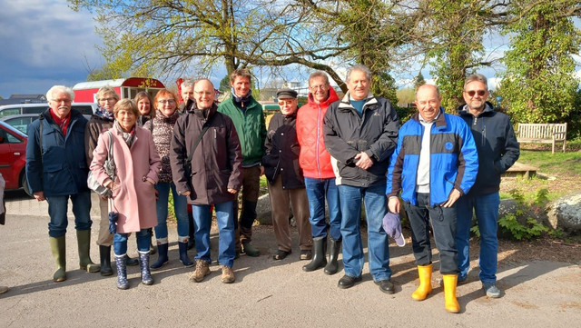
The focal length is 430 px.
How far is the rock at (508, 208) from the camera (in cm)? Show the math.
Endpoints: (501, 199), (501, 217)
True span: about 22.2 cm
Span in pixels = 217 - 199 = 18 px
Depth = focal length * true span / span in pixels = 430 * 22.2 / 18 = 530.3 cm
